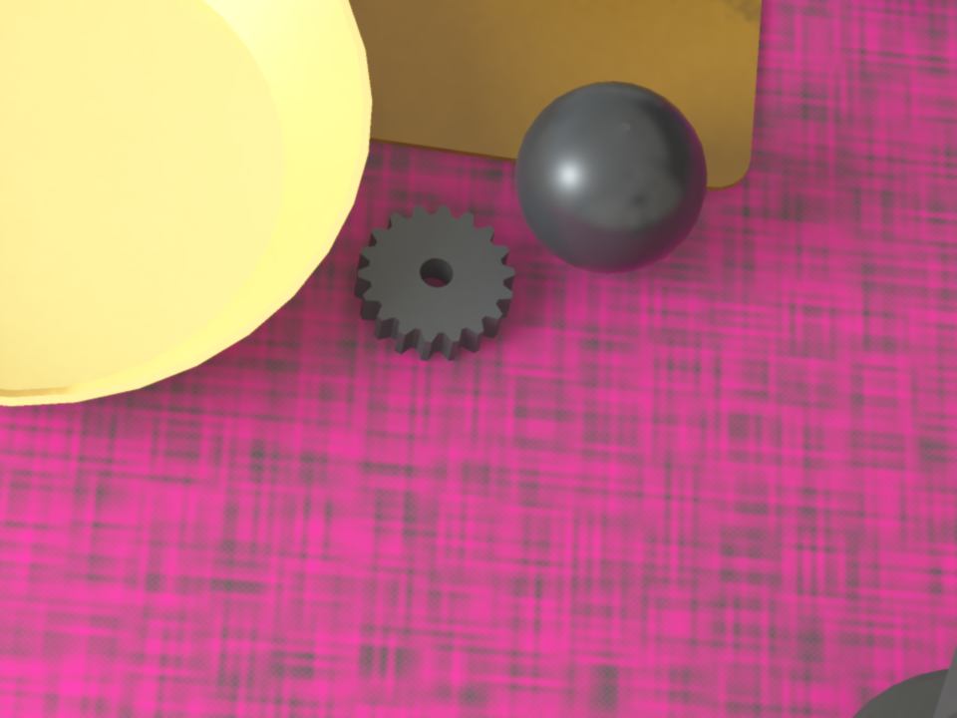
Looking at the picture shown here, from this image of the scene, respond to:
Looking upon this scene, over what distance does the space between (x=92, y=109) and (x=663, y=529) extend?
0.824 feet

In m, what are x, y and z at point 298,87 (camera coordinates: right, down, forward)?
(-0.064, -0.096, 1.219)

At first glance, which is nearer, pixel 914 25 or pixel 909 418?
pixel 909 418

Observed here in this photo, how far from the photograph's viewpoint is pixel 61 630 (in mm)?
1132

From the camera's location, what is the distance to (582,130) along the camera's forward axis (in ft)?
3.830

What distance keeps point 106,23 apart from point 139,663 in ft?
0.806

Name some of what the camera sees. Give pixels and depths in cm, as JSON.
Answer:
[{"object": "gear", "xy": [424, 304], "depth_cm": 118.8}]

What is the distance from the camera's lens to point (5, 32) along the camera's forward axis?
123.0 centimetres

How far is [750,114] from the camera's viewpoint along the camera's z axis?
125.5 cm

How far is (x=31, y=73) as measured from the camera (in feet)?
4.013

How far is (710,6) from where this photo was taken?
1275 mm

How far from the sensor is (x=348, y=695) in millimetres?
1133

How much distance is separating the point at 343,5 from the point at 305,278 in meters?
0.111

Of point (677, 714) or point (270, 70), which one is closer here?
point (677, 714)

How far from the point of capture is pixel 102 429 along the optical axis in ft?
3.832

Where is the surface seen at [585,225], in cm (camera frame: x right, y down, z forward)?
(3.6, -4.5, 116.9)

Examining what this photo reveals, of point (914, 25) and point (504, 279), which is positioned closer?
point (504, 279)

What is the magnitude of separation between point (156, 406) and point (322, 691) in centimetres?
11.8
